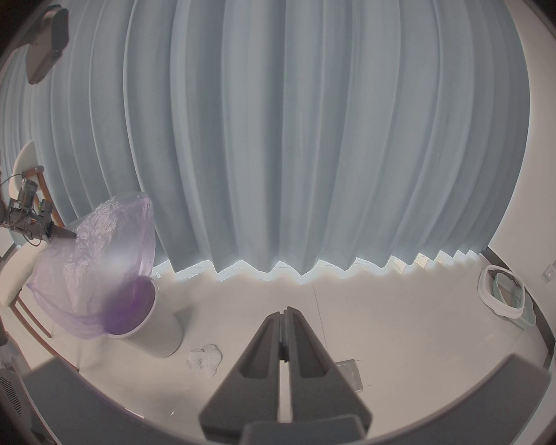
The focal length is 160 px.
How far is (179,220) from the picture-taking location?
0.61 meters

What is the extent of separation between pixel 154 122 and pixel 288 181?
1.605 ft

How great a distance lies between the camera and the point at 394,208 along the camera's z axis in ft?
1.81

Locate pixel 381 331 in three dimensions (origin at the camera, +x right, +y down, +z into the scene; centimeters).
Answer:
(36.2, 37.9, 44.3)

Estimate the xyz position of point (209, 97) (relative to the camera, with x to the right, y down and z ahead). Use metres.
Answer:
(-0.200, -0.360, 0.393)

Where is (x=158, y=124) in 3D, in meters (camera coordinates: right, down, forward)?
(-0.389, -0.319, 0.422)

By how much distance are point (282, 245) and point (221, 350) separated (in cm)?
44.4

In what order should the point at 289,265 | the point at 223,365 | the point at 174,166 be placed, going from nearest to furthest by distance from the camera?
1. the point at 223,365
2. the point at 174,166
3. the point at 289,265

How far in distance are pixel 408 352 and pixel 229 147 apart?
2.941 feet

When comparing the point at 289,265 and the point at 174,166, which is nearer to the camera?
the point at 174,166

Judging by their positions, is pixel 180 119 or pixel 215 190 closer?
pixel 180 119

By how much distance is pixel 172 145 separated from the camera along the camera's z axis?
476 millimetres

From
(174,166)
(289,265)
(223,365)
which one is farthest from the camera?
(289,265)

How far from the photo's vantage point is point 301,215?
58.0 centimetres

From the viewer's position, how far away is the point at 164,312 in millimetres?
386

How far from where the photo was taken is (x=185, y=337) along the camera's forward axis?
45.2cm

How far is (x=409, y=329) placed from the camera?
0.42 meters

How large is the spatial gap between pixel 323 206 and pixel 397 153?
31.7 centimetres

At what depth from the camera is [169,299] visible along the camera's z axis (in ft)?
1.91

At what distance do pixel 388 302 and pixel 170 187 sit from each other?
95.0cm

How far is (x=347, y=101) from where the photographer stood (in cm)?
39.4

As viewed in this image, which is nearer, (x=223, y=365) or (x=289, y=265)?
(x=223, y=365)

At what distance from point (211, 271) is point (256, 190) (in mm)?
453
